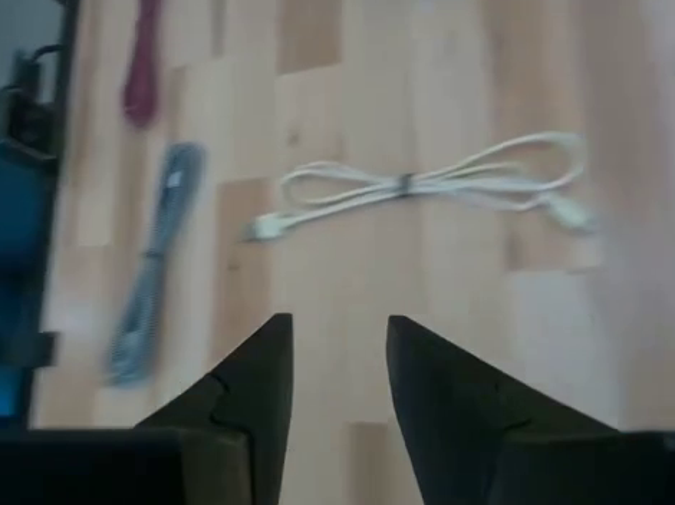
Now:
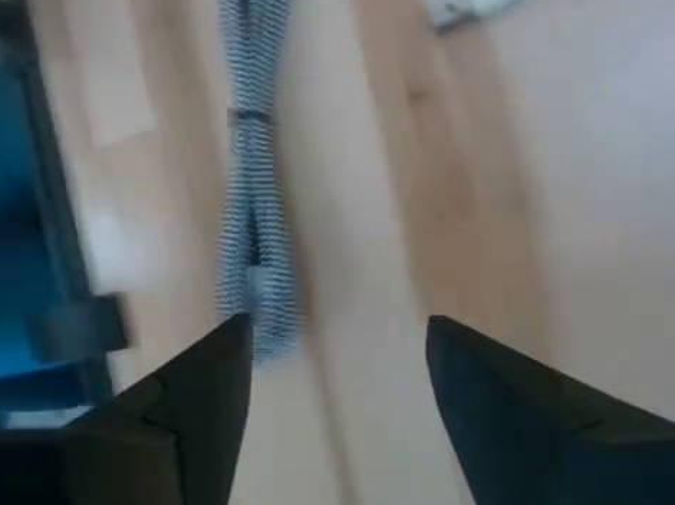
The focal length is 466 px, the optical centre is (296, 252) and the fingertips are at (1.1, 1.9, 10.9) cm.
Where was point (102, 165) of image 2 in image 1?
[74, 257]
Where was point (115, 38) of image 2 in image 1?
[104, 187]
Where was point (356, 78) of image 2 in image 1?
[208, 251]
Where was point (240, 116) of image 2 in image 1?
[148, 255]
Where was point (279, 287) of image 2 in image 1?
[146, 346]
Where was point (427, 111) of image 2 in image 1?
[235, 275]
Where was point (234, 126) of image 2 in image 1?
[146, 258]
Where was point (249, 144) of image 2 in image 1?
[149, 269]
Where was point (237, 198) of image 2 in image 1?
[135, 295]
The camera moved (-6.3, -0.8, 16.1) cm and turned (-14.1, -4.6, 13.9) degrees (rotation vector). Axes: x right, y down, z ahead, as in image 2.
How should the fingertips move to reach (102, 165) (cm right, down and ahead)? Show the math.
Match in image 1: (74, 257)
Lens distortion: small, but the shift is too small to rely on once the turn is undone
Estimated depth: about 22.5 cm
Right of the camera = (x - centre x) * depth / focal length = (102 - 296) * 22.5 / 466 = -9.4 cm
Down from the camera = (y - centre y) * depth / focal length = (165 - 252) * 22.5 / 466 = -4.2 cm
Offset = (right, down, depth) - fingertips = (-9.4, -4.2, 22.5) - (1.1, 1.9, 10.9) = (-10.5, -6.1, 11.6) cm
Would closing now pinch that exact spot? no
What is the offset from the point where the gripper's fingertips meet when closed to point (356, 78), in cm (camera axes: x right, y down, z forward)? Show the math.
Match in image 1: (208, 251)
Lens distortion: small
Without the rotation = (208, 251) rotated by (14.1, 4.6, -13.9) degrees = (233, 153)
Shift in x = 233 - 356 = -123 px
Pixels from centre = 233 - 296 = -63 px
Depth = (focal length * move right - pixels from centre * move ahead) / shift = (466 * (-6.3) - (-63) * 16.1) / (-123) = (-2935.8 - (-1014.3)) / (-123) = -1921.5 / (-123) = 15.6 cm
Right of the camera = (x - centre x) * depth / focal length = (356 - 296) * 15.6 / 466 = 2.0 cm
Down from the camera = (y - centre y) * depth / focal length = (78 - 252) * 15.6 / 466 = -5.8 cm
Offset = (right, down, depth) - fingertips = (2.0, -5.8, 15.6) - (1.1, 1.9, 10.9) = (0.9, -7.7, 4.7) cm
Would closing now pinch that exact spot? no
